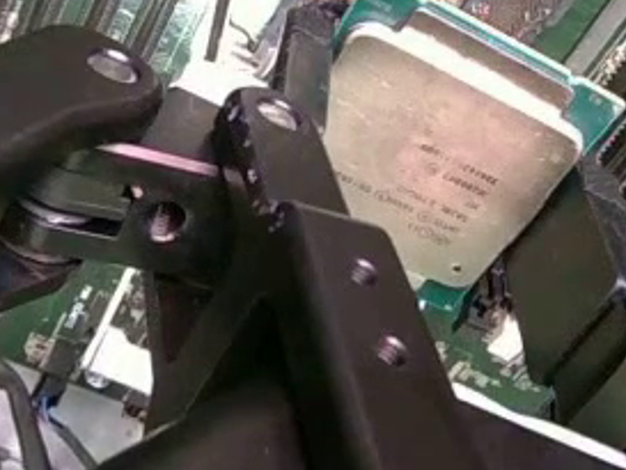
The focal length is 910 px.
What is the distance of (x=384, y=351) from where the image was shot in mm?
82

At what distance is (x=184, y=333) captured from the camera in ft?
0.364

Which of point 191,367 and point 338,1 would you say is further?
point 338,1

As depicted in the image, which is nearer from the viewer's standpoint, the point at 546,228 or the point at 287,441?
the point at 287,441

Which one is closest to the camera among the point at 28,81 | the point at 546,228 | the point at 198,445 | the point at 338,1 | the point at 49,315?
the point at 198,445

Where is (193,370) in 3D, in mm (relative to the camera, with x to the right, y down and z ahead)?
(-13, 15, 103)

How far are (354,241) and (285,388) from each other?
0.061 feet

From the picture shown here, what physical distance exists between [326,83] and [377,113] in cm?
1.3

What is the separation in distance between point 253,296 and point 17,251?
0.096 feet

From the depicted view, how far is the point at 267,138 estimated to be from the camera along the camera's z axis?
0.357 feet

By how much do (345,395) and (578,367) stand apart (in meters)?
0.065

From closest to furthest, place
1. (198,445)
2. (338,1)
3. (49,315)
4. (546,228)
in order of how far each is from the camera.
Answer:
(198,445) → (546,228) → (338,1) → (49,315)

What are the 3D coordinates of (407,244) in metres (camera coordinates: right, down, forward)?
(0.016, 0.001, 0.158)

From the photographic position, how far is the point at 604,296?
0.423 ft

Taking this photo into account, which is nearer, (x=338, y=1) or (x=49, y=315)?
(x=338, y=1)

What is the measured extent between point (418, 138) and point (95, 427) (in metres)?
0.178

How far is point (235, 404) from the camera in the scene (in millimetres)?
79

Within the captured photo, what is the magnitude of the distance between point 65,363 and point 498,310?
0.378 feet

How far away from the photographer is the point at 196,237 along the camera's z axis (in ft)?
0.364

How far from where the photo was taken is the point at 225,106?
0.385ft

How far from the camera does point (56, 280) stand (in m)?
0.108

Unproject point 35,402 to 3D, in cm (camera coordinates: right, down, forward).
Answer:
(-6.9, 4.1, 23.5)

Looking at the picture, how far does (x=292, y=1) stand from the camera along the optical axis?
18.1 centimetres
